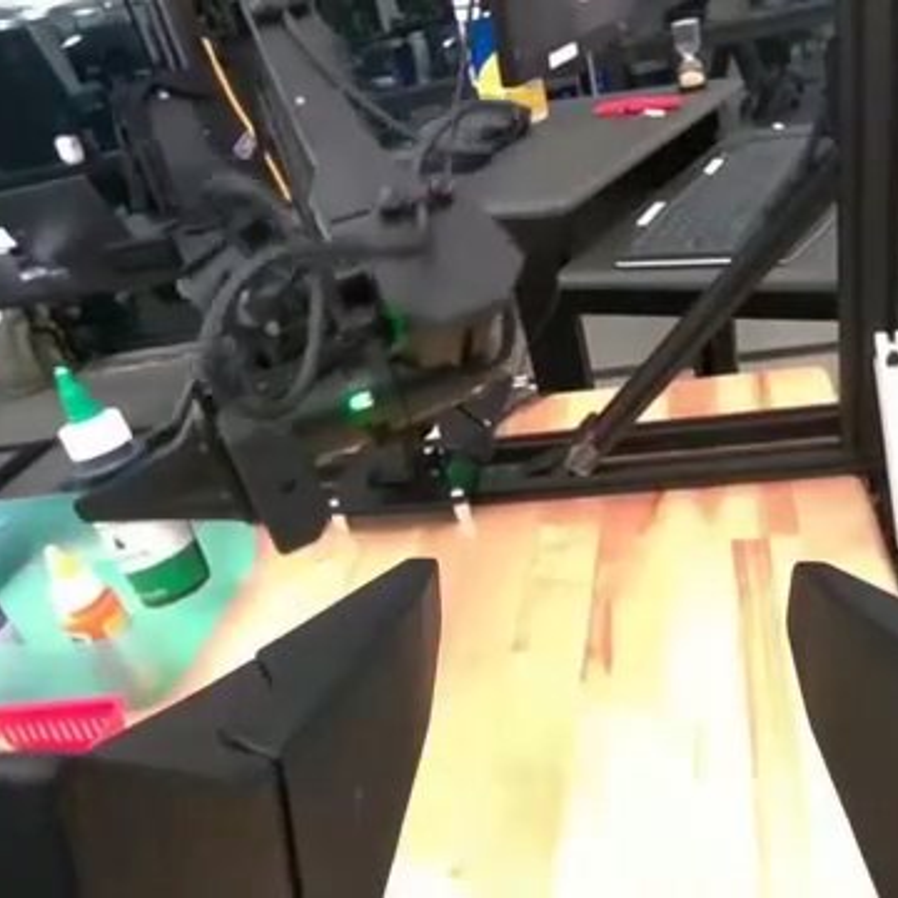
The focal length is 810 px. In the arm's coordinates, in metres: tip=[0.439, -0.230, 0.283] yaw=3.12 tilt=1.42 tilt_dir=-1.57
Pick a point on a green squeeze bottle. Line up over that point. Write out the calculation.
Green squeeze bottle: pixel (158, 552)
Going straight down, the gripper lands: below the picture
Offset right in the picture: about -0.253 m
Offset up in the picture: about 0.288 m
Picture right, in the arm's axes = (cos(yaw), sin(yaw)) = (cos(3.12), sin(3.12)) = (-1.000, 0.022)
Picture up, in the arm's axes = (-sin(yaw), cos(yaw)) = (-0.022, -1.000)
Move = offset right * picture right + offset up * picture up = -0.253 * (-1.000, 0.022) + 0.288 * (-0.022, -1.000) = (0.247, -0.294) m
Goal = tip + move = (0.439, -0.230) + (0.247, -0.294) = (0.686, -0.524) m
Distance to move = sqrt(0.247^2 + (-0.294)^2) = 0.384 m
Already lined up (within 0.02 m)? 0.384 >= 0.02, so no
